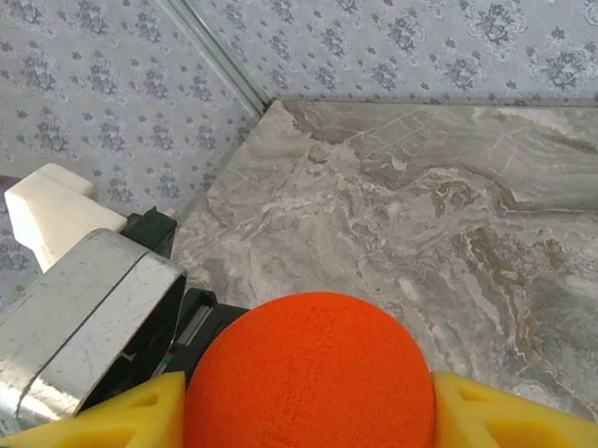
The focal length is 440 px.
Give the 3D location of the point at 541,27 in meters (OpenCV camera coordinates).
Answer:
(0.241, -0.196, 0.436)

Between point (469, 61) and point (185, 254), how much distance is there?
0.486 m

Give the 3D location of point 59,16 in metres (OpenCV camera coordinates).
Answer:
(-0.340, -0.294, 0.629)

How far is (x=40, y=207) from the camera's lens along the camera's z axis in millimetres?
107

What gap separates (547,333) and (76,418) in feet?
1.242

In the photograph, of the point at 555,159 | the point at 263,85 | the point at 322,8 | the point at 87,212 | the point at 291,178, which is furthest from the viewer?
the point at 263,85

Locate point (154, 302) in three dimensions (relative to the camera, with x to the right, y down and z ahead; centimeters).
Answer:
(-2.9, 1.6, 8.9)

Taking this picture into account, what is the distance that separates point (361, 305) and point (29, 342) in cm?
6.2

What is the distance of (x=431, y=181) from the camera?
517 mm

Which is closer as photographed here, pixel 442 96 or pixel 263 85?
pixel 442 96

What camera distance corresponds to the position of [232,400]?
3.17 inches

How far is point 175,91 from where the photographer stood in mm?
769

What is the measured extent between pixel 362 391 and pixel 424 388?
11 millimetres

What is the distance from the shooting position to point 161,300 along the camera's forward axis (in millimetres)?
92

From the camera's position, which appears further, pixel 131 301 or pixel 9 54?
pixel 9 54

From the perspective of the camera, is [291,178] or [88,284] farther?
[291,178]

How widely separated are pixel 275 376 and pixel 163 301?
29 millimetres

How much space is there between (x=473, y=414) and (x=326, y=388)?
25 mm

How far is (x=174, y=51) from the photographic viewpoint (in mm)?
753

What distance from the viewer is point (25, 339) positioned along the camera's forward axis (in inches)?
3.00

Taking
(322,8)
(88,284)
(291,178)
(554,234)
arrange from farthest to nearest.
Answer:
(291,178), (322,8), (554,234), (88,284)

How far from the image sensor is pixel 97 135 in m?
0.697

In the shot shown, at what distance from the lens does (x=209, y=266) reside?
0.650m
